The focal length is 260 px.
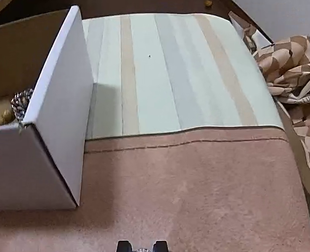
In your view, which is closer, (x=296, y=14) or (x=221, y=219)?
(x=221, y=219)

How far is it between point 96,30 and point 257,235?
26.8 centimetres

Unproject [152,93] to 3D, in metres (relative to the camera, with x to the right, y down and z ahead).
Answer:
(-0.002, -0.026, 0.204)

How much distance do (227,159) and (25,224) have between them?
0.431 feet

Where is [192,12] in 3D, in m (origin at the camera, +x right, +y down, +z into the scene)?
(0.221, -0.691, 1.441)

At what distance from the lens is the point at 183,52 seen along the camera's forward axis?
0.797 ft

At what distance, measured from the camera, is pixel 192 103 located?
19.6 centimetres

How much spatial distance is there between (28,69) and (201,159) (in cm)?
15.5

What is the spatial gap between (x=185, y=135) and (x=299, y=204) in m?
0.088

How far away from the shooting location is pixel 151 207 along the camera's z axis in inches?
5.46

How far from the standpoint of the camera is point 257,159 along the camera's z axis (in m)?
0.161

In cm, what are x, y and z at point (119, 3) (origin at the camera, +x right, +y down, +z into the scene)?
(-21.2, -82.1, 156.7)

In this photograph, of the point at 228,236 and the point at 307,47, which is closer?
the point at 228,236

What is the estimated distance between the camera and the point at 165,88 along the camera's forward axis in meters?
0.208

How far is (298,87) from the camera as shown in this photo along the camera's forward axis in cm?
55.6

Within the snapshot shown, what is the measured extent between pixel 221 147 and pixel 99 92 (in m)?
0.105

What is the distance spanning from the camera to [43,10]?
5.262 ft

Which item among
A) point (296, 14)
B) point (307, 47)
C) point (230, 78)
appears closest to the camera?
point (230, 78)

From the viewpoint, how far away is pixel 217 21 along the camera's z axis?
27.8cm

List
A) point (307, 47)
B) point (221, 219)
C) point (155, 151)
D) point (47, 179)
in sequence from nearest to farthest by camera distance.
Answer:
point (47, 179) < point (221, 219) < point (155, 151) < point (307, 47)

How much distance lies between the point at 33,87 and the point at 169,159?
13.5cm

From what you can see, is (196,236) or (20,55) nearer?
(196,236)

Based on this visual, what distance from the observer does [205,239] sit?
0.125 metres
